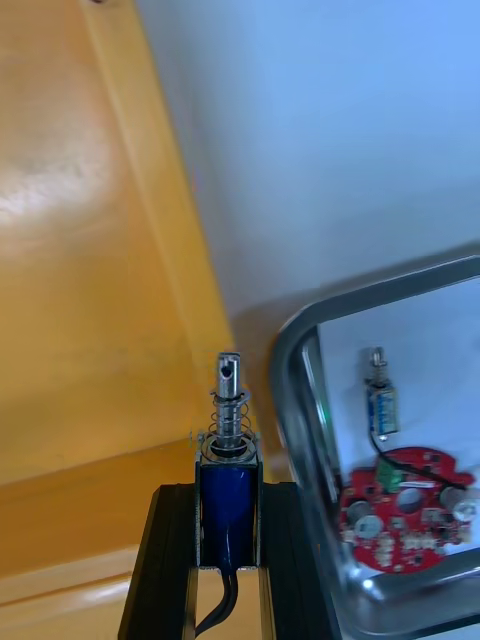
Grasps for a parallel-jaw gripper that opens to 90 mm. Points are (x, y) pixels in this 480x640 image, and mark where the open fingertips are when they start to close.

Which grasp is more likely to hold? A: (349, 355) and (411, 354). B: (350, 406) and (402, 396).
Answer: B

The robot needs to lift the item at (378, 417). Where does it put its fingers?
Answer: [[346, 391], [407, 388]]

